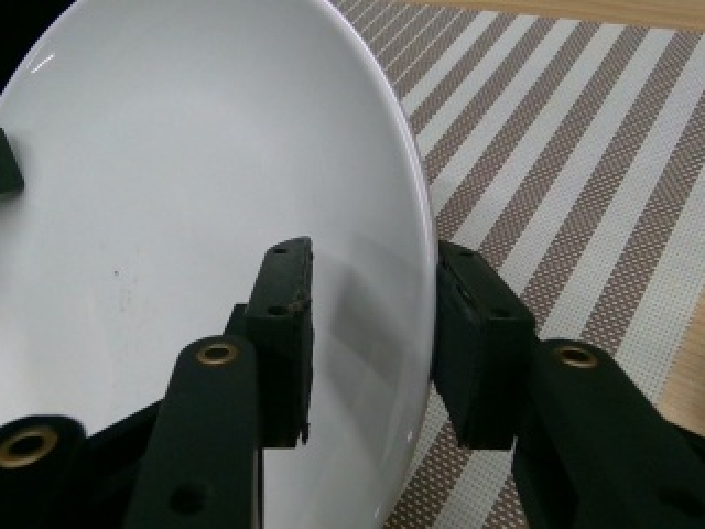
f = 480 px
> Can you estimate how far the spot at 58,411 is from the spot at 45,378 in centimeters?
1.6 centimetres
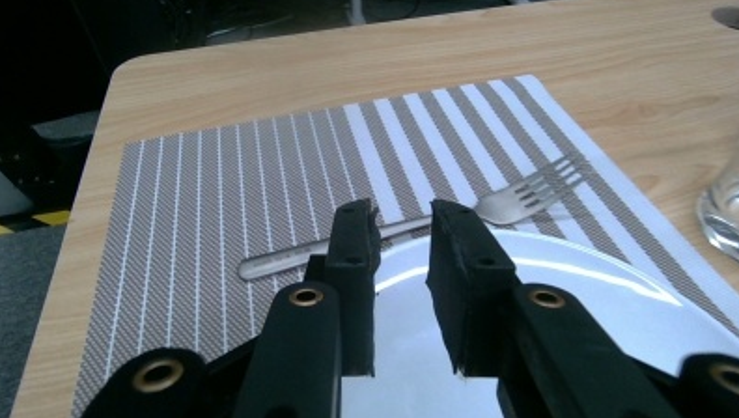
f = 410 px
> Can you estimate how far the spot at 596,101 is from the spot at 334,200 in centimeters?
20.6 centimetres
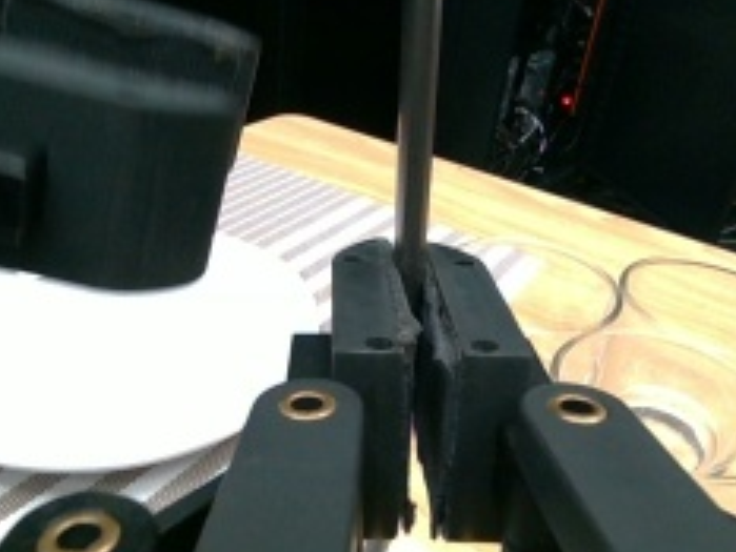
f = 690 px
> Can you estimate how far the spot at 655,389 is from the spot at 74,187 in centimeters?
24.1 centimetres
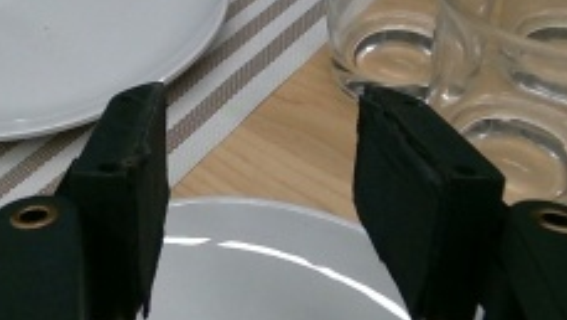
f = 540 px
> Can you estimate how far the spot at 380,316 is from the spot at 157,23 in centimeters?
20.7 centimetres
